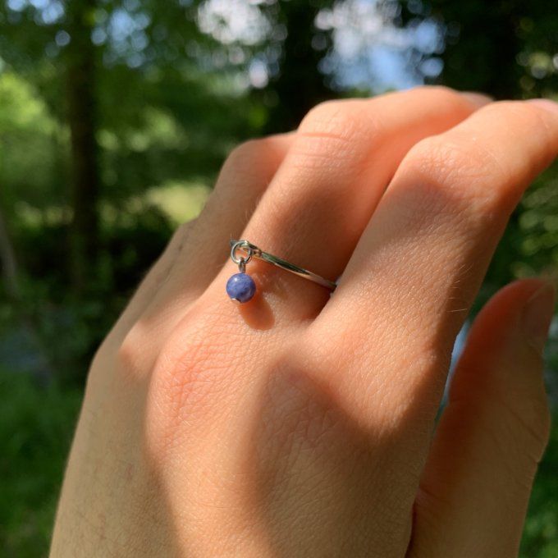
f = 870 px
* **camera depth of the dangling charm at [241, 278]:** 14 cm
* **the metal loop at [274, 262] range from camera:** 14 cm
* **pixel [273, 270] depth (from camera):** 14 cm
